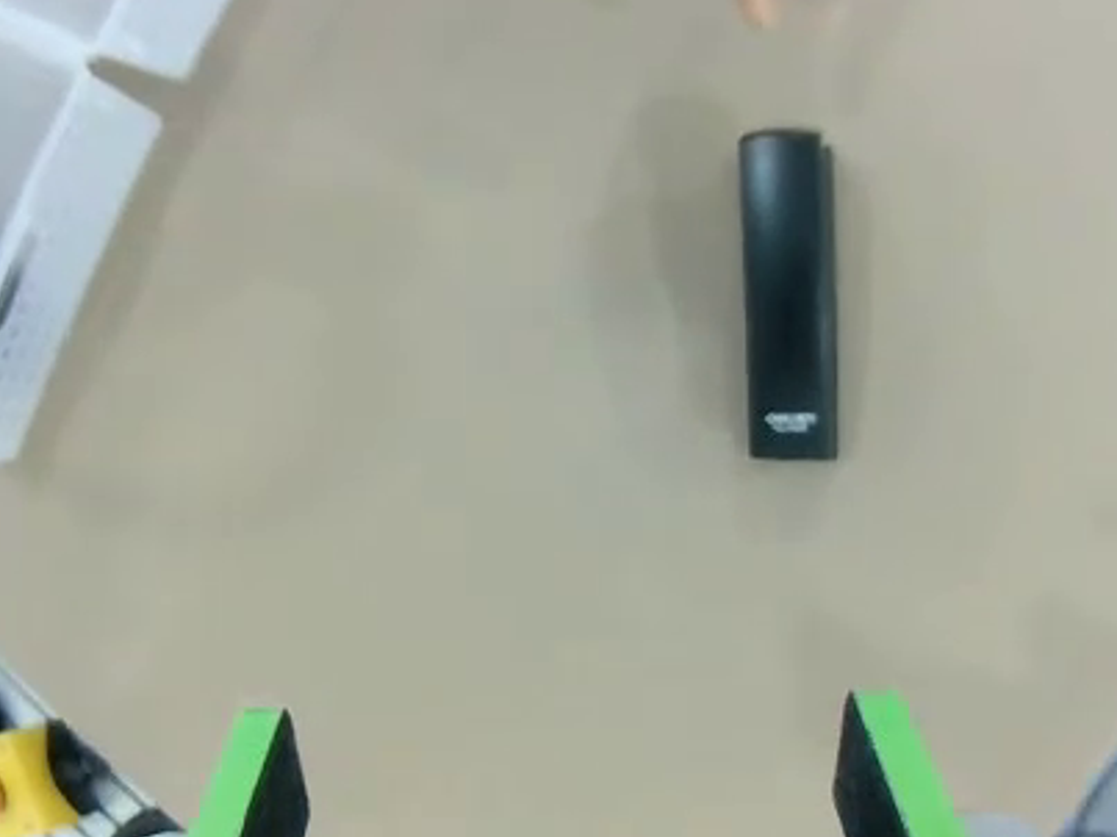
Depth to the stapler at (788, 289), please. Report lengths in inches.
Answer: Estimated at 12.7 inches.
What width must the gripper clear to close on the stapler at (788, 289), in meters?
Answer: I'd estimate 0.031 meters.
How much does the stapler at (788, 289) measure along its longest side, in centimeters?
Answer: My estimate is 11.2 centimeters.
